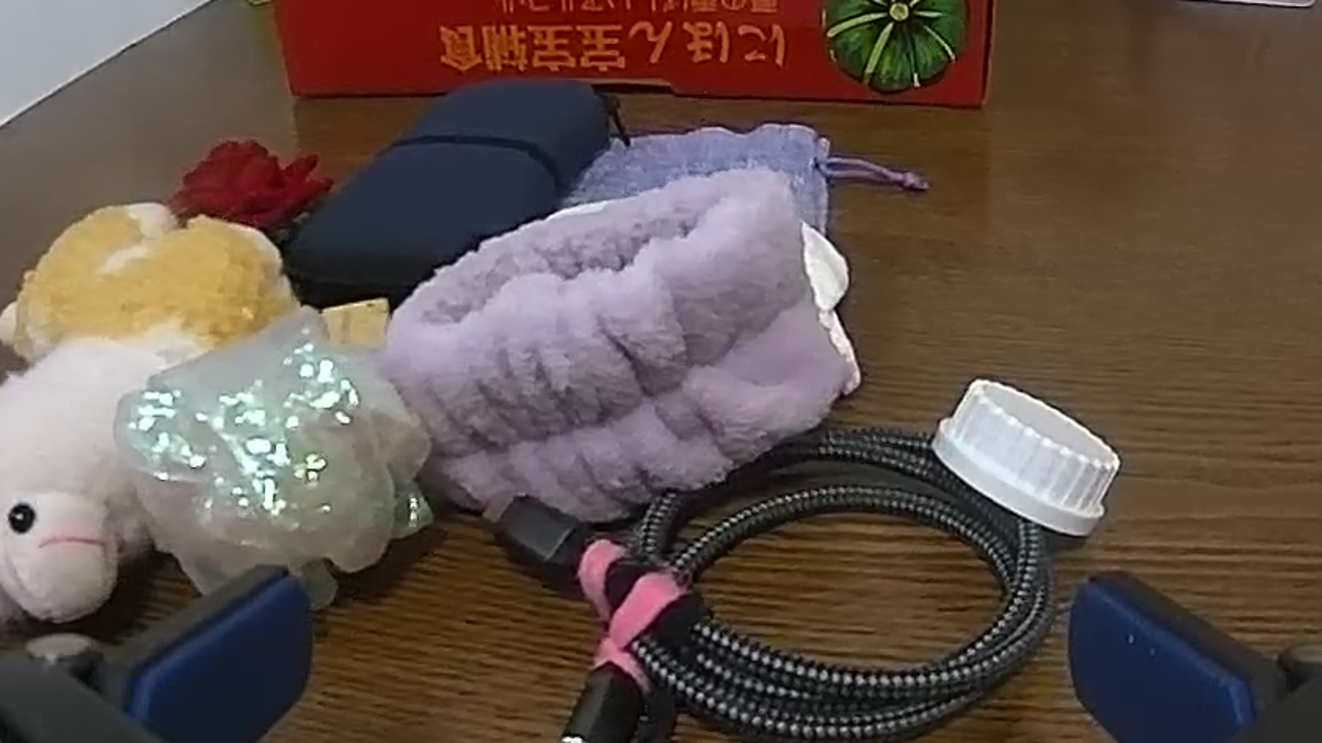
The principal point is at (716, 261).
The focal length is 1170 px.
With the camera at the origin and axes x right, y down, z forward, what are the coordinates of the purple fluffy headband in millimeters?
(-17, 11, 231)

